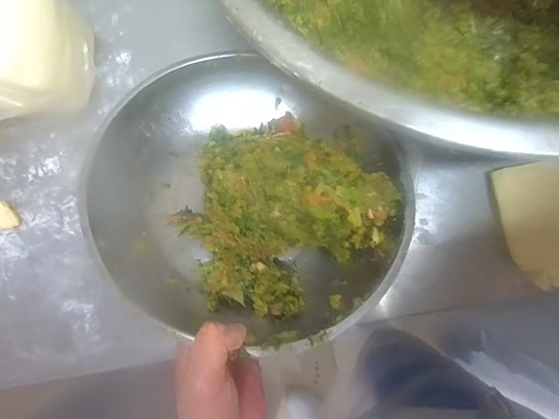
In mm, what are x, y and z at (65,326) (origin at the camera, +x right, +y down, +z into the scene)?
(-246, 135, 436)

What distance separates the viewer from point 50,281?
44.4cm

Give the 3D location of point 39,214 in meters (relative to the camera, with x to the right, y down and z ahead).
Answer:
(-0.292, 0.006, 0.458)

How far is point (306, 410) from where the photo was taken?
3.787 ft

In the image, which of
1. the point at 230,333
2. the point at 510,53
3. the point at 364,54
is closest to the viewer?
the point at 230,333

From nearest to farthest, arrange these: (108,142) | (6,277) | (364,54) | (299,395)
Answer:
(108,142)
(364,54)
(6,277)
(299,395)

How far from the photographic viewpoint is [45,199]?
1.496 ft

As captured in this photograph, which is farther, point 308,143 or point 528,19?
point 528,19

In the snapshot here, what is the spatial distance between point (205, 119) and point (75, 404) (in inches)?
18.02

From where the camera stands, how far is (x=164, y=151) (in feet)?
1.154

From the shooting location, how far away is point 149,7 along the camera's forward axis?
18.86 inches

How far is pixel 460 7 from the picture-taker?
39.2cm

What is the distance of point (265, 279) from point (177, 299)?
6.9 cm

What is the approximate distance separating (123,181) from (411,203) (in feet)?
0.763

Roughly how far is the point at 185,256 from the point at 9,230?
0.282m

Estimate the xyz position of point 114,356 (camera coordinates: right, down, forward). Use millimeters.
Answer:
(-189, 169, 438)

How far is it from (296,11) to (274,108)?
0.296 ft

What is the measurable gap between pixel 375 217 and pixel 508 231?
0.662 ft

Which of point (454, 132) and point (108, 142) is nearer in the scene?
point (454, 132)

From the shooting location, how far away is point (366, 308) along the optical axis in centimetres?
28.5

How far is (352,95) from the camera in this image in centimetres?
27.3

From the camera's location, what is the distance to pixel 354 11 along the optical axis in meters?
0.328
